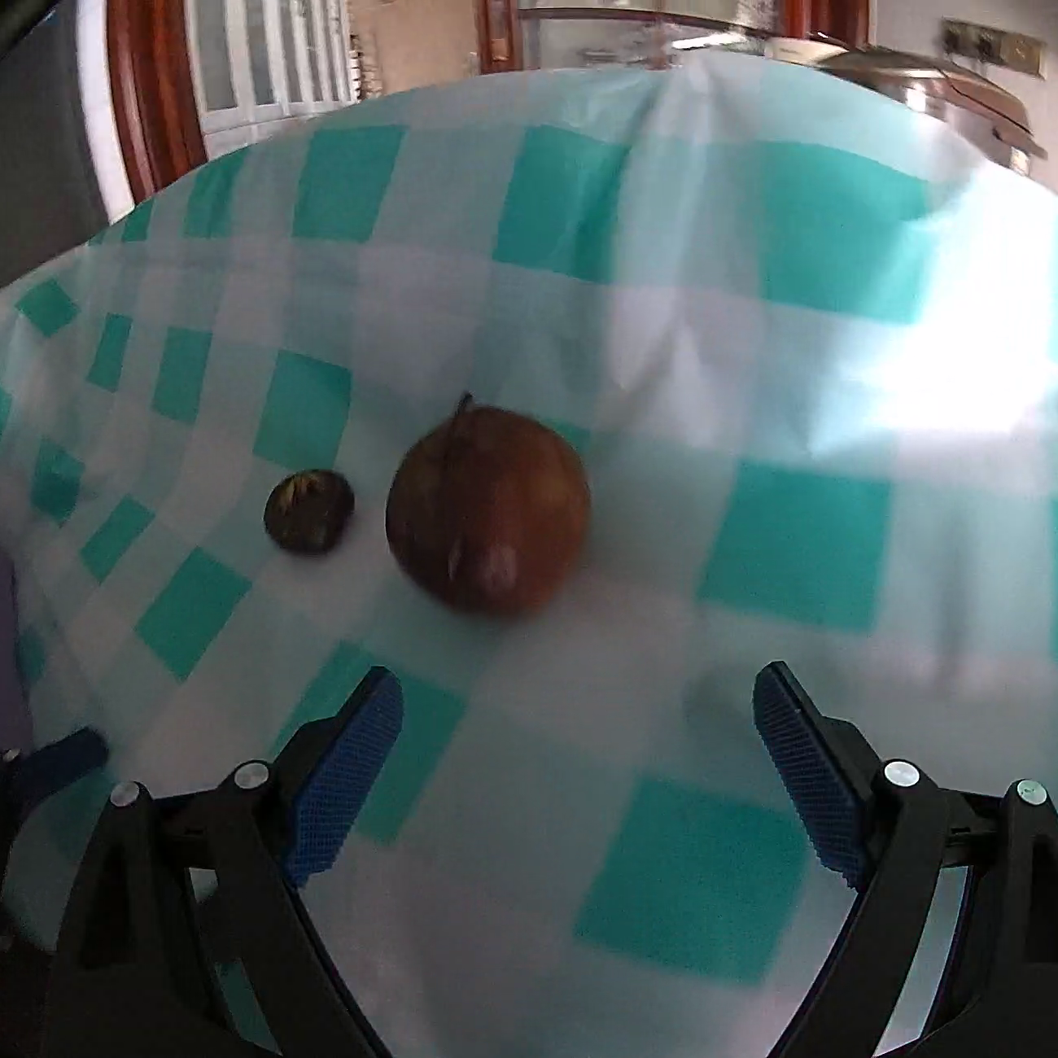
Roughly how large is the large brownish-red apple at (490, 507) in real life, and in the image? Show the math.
True size ≈ 5.9 cm
Opposite edges: (443, 602), (534, 420)
Apparent size = √((534 - 443)² + (602 - 420)²) = 203 px
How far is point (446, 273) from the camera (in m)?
0.169
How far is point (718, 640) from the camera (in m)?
0.145
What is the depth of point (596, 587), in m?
0.166
